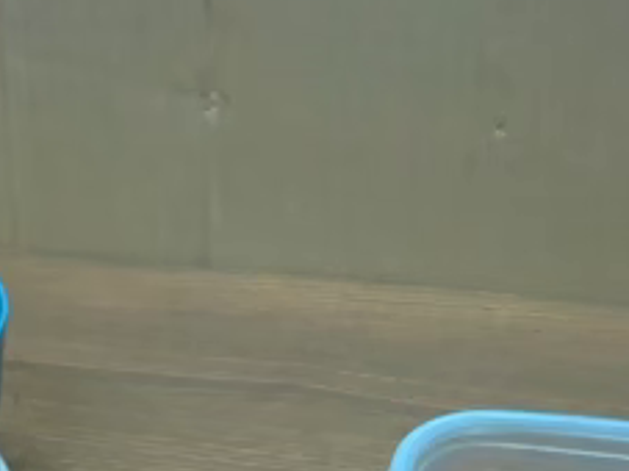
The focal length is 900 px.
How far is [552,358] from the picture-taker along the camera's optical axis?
21.20 inches

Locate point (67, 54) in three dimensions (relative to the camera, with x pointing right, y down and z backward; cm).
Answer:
(-16.7, -12.2, -61.8)

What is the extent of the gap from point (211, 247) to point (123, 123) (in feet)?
0.348

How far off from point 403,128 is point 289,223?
0.336 feet

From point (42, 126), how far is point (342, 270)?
233 mm

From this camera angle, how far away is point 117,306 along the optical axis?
0.582 m

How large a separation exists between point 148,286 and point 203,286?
0.038 m

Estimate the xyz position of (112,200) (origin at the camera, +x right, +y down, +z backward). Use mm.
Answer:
(-145, -24, -647)

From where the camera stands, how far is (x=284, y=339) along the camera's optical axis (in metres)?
0.548

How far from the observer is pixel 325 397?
1.595ft

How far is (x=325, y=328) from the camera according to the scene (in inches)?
22.32

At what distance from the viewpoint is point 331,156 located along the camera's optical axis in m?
0.612

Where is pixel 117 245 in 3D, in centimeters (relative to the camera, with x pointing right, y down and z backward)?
(-14.4, 0.8, -65.8)

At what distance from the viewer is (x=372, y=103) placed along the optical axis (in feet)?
1.958

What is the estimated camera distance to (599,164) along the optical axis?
1.926 ft

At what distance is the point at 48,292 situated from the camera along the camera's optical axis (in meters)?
0.602

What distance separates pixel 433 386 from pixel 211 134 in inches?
9.29
